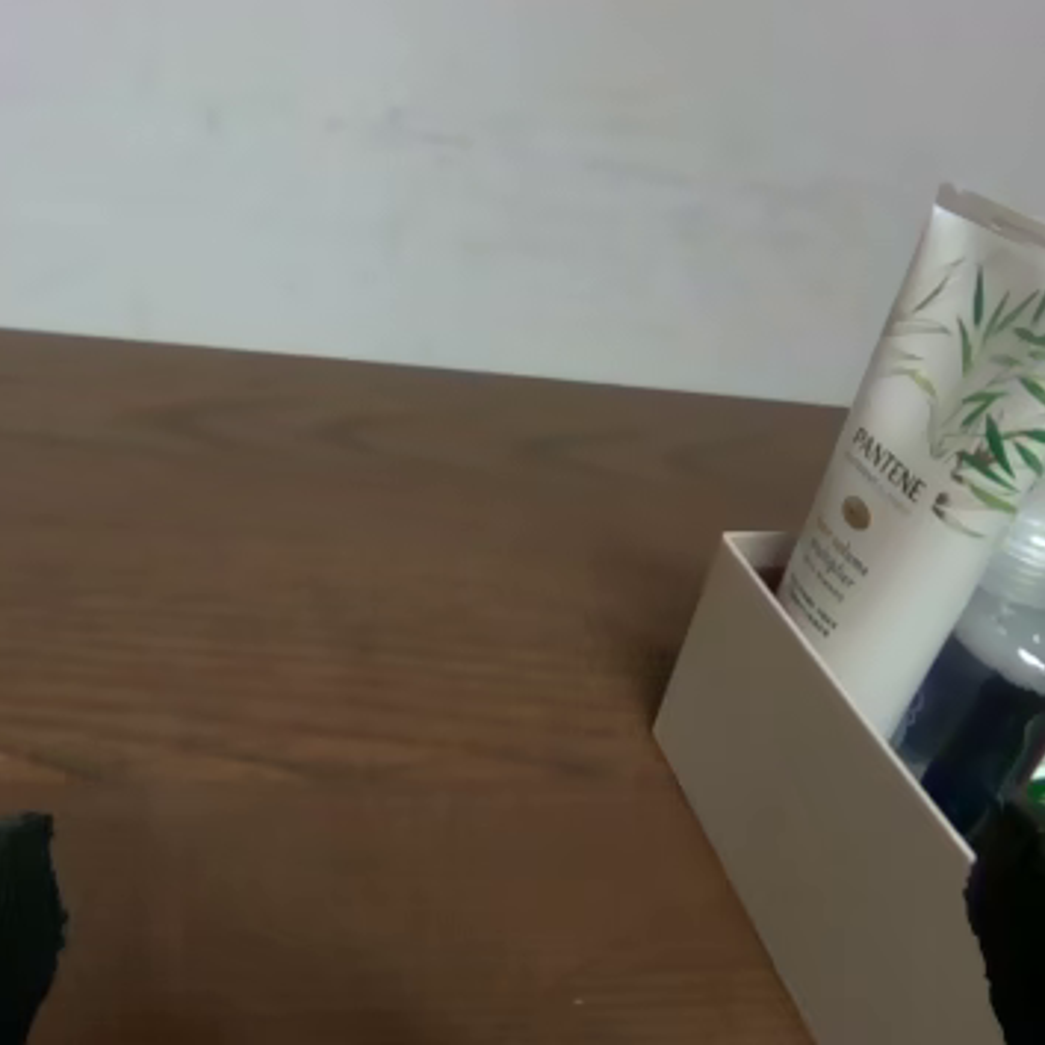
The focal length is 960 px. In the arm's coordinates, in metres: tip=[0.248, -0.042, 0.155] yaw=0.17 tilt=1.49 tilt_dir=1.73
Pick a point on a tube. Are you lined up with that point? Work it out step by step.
Tube: pixel (957, 411)
Where the gripper would land if lowered straight down: below the picture
Error right in the picture ≈ 0.119 m
Error up in the picture ≈ 0.157 m
Picture right, in the arm's axes = (cos(yaw), sin(yaw)) = (cos(0.17), sin(0.17)) = (0.986, 0.169)
Picture up, in the arm's axes = (-sin(yaw), cos(yaw)) = (-0.169, 0.986)
Move = error right · picture right + error up · picture up = 0.119 · (0.986, 0.169) + 0.157 · (-0.169, 0.986) = (0.091, 0.175) m
New position = tip + move = (0.248, -0.042) + (0.091, 0.175) = (0.339, 0.133) m
Length of the move = √(0.091² + 0.175²) = 0.197 m
Lined up (within 0.02 m)? 0.197 ≥ 0.02, so no
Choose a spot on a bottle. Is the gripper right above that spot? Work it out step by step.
Bottle: pixel (1037, 621)
Where the gripper would land if lowered straight down: below the picture
Error right in the picture ≈ 0.172 m
Error up in the picture ≈ 0.159 m
Picture right, in the arm's axes = (cos(yaw), sin(yaw)) = (cos(0.17), sin(0.17)) = (0.986, 0.169)
Picture up, in the arm's axes = (-sin(yaw), cos(yaw)) = (-0.169, 0.986)
Move = error right · picture right + error up · picture up = 0.172 · (0.986, 0.169) + 0.159 · (-0.169, 0.986) = (0.143, 0.186) m
New position = tip + move = (0.248, -0.042) + (0.143, 0.186) = (0.391, 0.144) m
Length of the move = √(0.143² + 0.186²) = 0.235 m
Lined up (within 0.02 m)? 0.235 ≥ 0.02, so no
